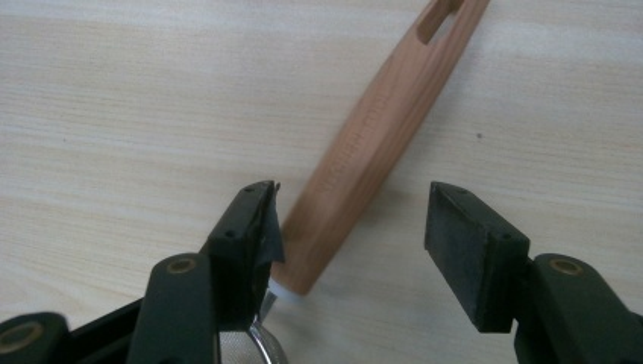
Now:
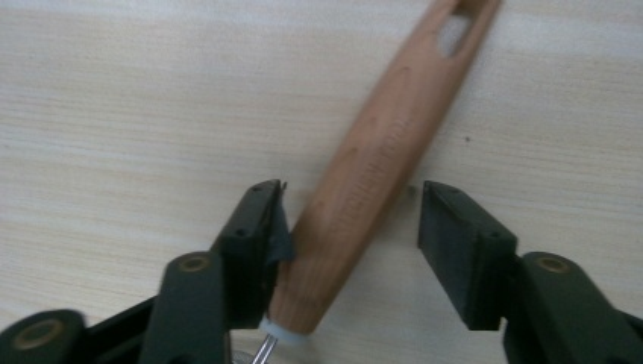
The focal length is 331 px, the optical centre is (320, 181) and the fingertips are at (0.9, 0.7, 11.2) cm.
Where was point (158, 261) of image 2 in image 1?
[193, 245]
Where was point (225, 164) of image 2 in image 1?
[258, 157]
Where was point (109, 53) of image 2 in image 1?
[158, 58]
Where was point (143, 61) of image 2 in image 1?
[187, 65]
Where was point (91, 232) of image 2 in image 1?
[135, 218]
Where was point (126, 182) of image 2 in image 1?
[167, 173]
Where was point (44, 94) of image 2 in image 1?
[100, 94]
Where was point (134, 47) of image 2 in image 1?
[180, 53]
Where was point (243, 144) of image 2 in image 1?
[273, 139]
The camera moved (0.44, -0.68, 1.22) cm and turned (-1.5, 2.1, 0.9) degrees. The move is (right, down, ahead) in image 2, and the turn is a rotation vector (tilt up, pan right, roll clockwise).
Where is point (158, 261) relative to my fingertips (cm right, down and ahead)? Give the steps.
In image 1: (193, 245)
Lens distortion: small
Without the rotation = (193, 245) rotated by (1.5, -2.1, -0.9) degrees = (181, 239)
Parallax in x = 181 − 158 = 23 px
Pixels from centre = 181 − 320 = -139 px
Depth = (focal length × move right − pixels from centre × move ahead) ÷ parallax = (331 × 0.44 − (-139) × 1.22) ÷ 23 = (145.64 − (-169.58)) ÷ 23 = 315.22 ÷ 23 = 13.7 cm
Right of the camera = (x − centre x) × depth ÷ focal length = (158 − 320) × 13.7 ÷ 331 = -6.7 cm
Down from the camera = (y − centre y) × depth ÷ focal length = (261 − 181) × 13.7 ÷ 331 = 3.3 cm
Offset = (right, down, depth) − fingertips = (-6.7, 3.3, 13.7) − (0.9, 0.7, 11.2) = (-7.6, 2.6, 2.5) cm
Would closing now pinch that exact spot? no
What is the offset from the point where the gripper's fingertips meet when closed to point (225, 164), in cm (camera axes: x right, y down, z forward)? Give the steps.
In image 1: (258, 157)
Lens distortion: small
Without the rotation = (258, 157) rotated by (1.5, -2.1, -0.9) degrees = (245, 149)
Parallax in x = 245 − 225 = 20 px
Pixels from centre = 245 − 320 = -75 px
Depth = (focal length × move right − pixels from centre × move ahead) ÷ parallax = (331 × 0.44 − (-75) × 1.22) ÷ 20 = (145.64 − (-91.5)) ÷ 20 = 237.14 ÷ 20 = 11.9 cm
Right of the camera = (x − centre x) × depth ÷ focal length = (225 − 320) × 11.9 ÷ 331 = -3.4 cm
Down from the camera = (y − centre y) × depth ÷ focal length = (164 − 181) × 11.9 ÷ 331 = -0.6 cm
Offset = (right, down, depth) − fingertips = (-3.4, -0.6, 11.9) − (0.9, 0.7, 11.2) = (-4.3, -1.3, 0.7) cm
Would closing now pinch that exact spot? maybe
